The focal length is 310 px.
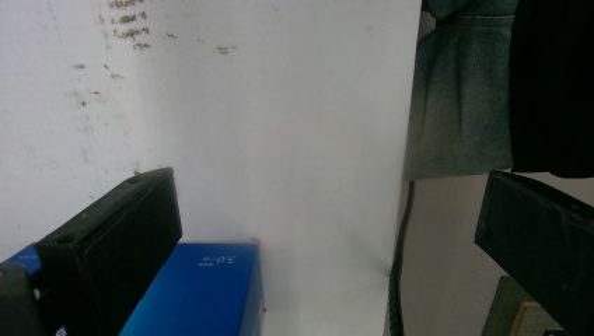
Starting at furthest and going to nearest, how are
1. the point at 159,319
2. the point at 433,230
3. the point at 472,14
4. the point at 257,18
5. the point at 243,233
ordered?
1. the point at 433,230
2. the point at 472,14
3. the point at 243,233
4. the point at 257,18
5. the point at 159,319

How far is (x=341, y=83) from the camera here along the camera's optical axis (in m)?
0.264

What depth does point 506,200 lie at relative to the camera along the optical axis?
3.21 inches

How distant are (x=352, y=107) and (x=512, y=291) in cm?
125.1

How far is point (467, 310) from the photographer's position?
1.161m

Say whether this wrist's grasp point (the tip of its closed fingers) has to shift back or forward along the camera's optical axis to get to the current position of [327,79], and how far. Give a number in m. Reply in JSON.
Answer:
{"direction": "forward", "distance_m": 0.150}

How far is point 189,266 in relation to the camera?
11.20 inches

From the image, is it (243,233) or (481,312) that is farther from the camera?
(481,312)

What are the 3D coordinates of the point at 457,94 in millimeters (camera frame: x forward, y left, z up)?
(402, -212, 98)

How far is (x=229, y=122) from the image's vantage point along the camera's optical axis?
10.88 inches

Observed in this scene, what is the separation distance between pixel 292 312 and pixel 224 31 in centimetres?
30.5

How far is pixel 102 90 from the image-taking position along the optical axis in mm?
267

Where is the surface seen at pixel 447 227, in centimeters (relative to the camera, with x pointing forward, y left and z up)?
(102.8, -50.9, -20.1)

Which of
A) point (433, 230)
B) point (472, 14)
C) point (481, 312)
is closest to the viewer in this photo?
point (472, 14)

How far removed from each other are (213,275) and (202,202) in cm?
7.2

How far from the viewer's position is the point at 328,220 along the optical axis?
310 millimetres

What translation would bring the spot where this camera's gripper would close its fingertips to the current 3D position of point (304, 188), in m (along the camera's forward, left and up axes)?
(0.185, 0.003, -0.012)

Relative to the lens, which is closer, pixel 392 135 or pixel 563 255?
pixel 563 255

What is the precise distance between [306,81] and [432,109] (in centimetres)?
24.8

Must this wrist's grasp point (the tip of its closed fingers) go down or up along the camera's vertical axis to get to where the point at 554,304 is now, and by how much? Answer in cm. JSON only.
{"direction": "down", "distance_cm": 2.4}

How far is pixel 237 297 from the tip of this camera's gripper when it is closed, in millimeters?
176

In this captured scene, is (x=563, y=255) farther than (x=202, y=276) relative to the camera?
No

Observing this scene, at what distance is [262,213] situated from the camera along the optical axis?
30.8cm

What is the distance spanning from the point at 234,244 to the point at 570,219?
290 mm

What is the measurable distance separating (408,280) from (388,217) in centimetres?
92.6

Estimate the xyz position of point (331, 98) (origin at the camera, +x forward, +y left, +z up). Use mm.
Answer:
(269, -30, 61)

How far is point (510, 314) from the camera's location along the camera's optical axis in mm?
1163
